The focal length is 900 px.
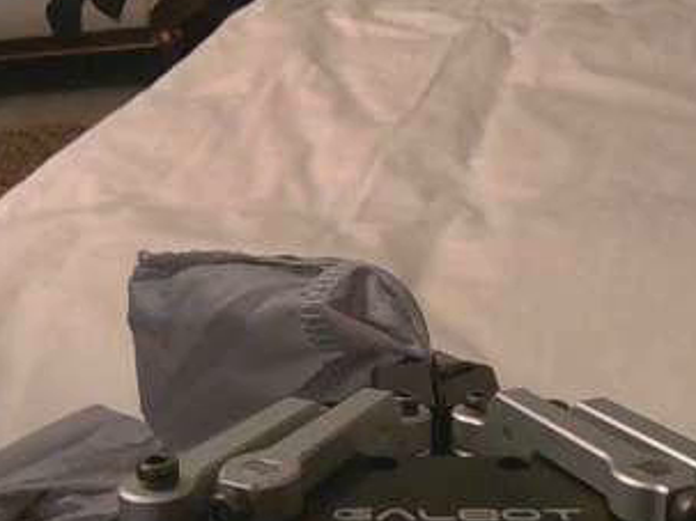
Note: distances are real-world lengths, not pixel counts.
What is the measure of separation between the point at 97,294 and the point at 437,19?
725mm

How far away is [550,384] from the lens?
0.536 meters

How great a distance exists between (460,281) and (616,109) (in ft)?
1.072

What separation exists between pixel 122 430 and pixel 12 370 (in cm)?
19.0

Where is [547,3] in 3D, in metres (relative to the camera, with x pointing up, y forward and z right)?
(0.361, 1.224, 0.280)

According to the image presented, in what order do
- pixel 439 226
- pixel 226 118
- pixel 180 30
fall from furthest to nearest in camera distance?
pixel 180 30 → pixel 226 118 → pixel 439 226

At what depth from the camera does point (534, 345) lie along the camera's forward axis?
56.6 centimetres

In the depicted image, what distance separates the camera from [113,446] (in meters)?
0.482

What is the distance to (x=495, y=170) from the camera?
77.8 centimetres

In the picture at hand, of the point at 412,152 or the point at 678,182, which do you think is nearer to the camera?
the point at 678,182

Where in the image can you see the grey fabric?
(260, 322)

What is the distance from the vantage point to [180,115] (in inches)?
41.73

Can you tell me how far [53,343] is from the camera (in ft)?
2.149

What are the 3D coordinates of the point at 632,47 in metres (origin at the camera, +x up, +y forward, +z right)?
(0.246, 1.004, 0.328)

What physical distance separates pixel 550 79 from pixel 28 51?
2.813 metres

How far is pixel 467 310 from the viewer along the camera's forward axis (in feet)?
1.994

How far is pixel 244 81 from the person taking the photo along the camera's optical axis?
1139mm

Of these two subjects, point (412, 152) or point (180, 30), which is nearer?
point (412, 152)
